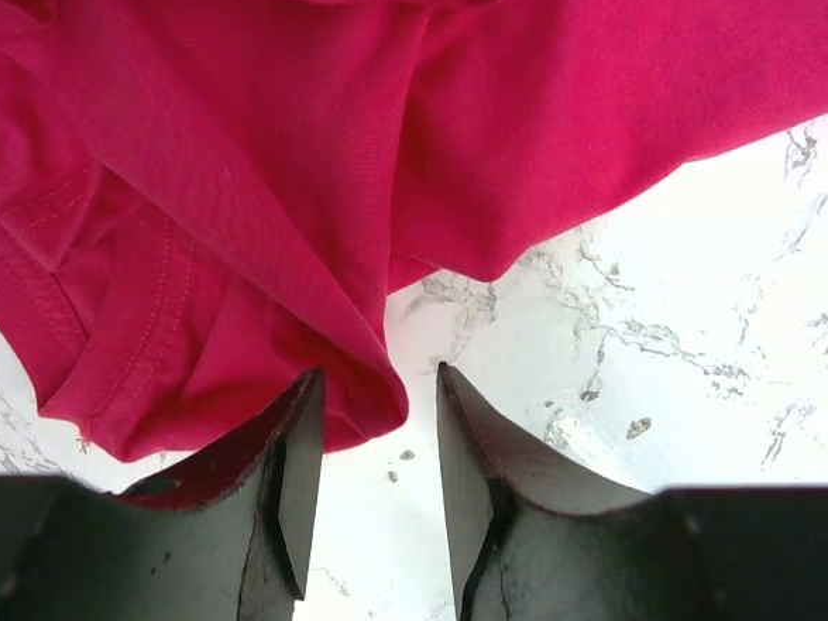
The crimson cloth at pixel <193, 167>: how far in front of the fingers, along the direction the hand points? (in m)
0.032 meters

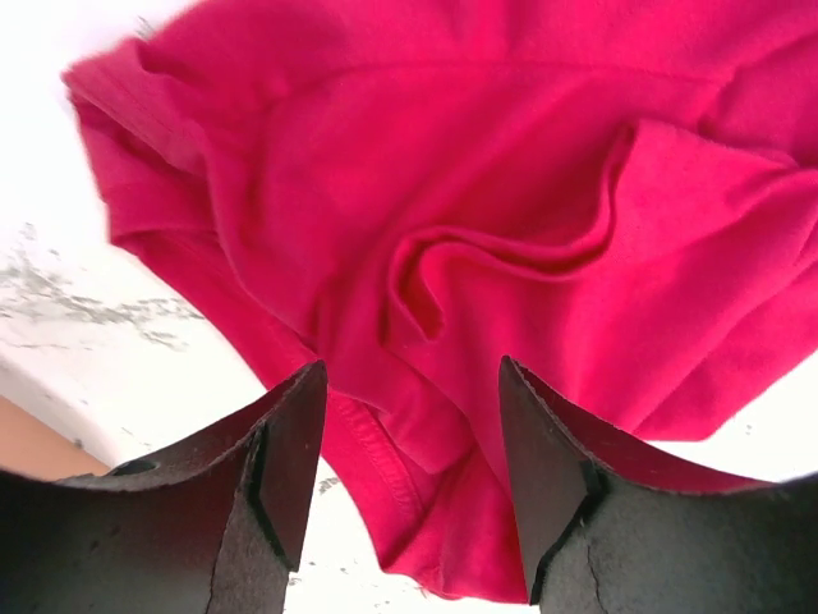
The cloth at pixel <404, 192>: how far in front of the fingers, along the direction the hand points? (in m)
0.064 meters

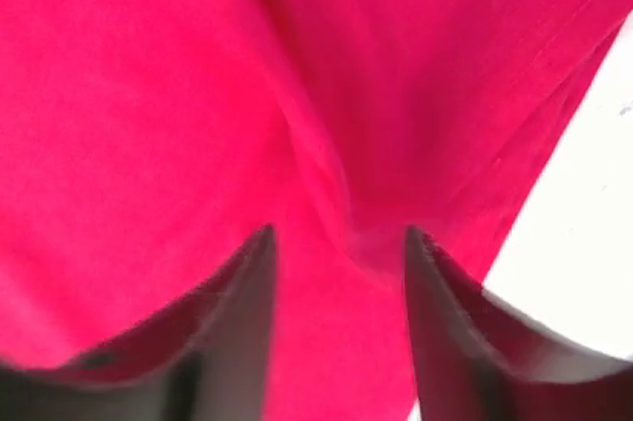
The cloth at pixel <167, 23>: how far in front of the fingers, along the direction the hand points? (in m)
0.078 meters

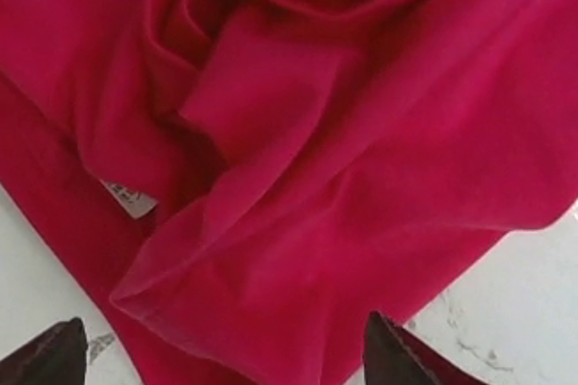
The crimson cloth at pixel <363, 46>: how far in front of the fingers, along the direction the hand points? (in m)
0.100 meters

